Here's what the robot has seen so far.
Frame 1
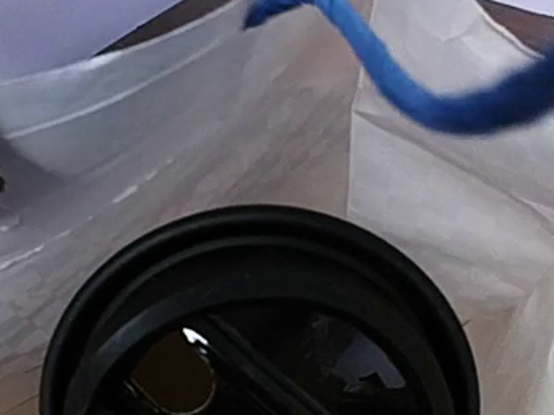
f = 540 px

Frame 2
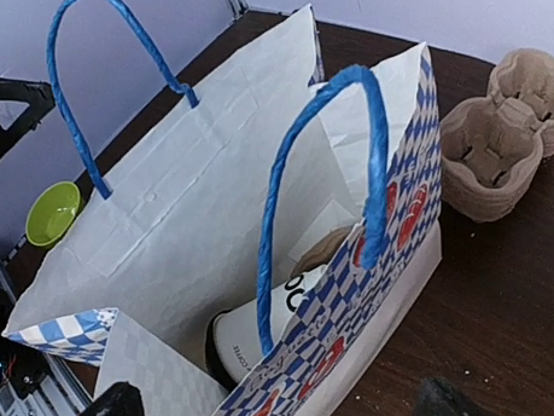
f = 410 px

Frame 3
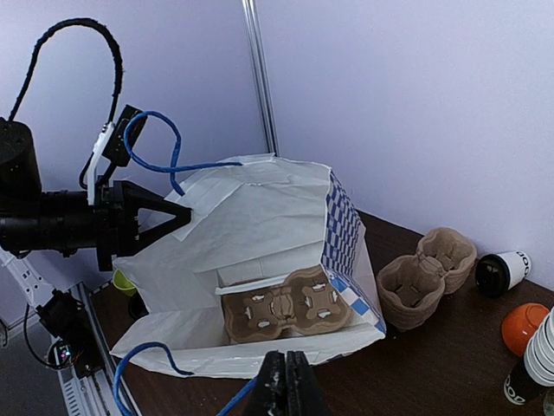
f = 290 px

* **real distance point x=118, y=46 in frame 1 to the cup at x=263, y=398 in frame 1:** 631 millimeters
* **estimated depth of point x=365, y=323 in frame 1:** 85 millimeters
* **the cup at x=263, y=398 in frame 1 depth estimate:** 88 millimeters
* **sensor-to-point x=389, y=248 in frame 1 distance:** 98 millimeters
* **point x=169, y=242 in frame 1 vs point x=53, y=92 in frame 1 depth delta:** 21 millimeters
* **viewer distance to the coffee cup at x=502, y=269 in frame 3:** 432 millimeters
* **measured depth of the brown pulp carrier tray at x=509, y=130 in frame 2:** 372 millimeters
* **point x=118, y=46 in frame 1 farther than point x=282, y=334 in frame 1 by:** 551 millimeters
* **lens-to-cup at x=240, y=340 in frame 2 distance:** 317 millimeters
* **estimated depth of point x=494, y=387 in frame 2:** 332 millimeters
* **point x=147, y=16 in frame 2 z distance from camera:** 697 millimeters
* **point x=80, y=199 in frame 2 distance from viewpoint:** 556 millimeters
